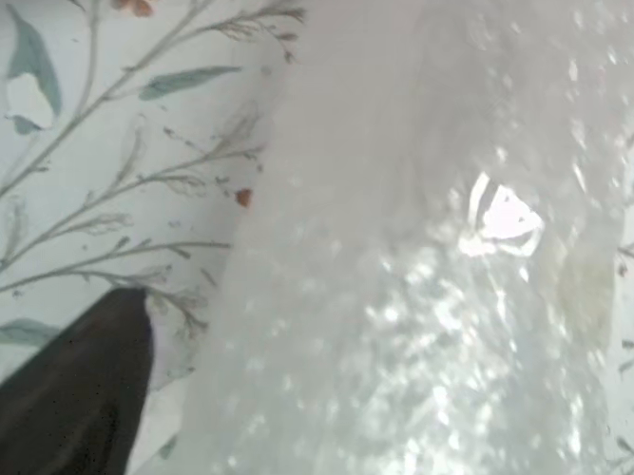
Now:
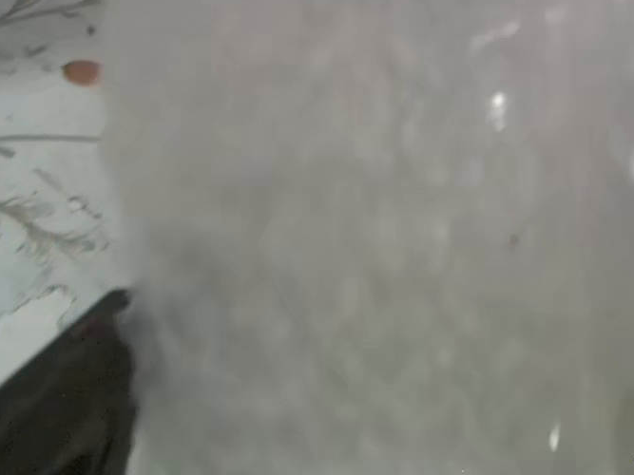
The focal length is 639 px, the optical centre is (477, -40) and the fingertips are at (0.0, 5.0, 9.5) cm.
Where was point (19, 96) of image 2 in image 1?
[203, 214]
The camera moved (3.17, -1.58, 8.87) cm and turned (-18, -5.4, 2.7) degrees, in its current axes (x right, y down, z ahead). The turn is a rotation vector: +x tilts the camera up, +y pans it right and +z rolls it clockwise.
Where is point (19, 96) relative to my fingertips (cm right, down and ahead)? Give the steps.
Match in image 1: (203, 214)
Lens distortion: small
Corrected for the turn = (203, 214) rotated by (18, 5.4, -2.7) degrees = (295, 6)
Parallax in x = 295 − 19 = 276 px
Pixels from centre = 295 − 477 = -182 px
Depth = (focal length × move right − pixels from centre × move ahead) ÷ parallax = (639 × 3.17 − (-182) × 8.87) ÷ 276 = (2025.63 − (-1614.34)) ÷ 276 = 3639.97 ÷ 276 = 13.2 cm
Right of the camera ≈ -9.5 cm
Down from the camera ≈ 2.6 cm
From the fingertips = (right, down, depth) − fingertips = (-9.5, 2.6, 13.2) − (0.0, 5.0, 9.5) = (-9.5, -2.4, 3.7) cm
Between the fingers? no
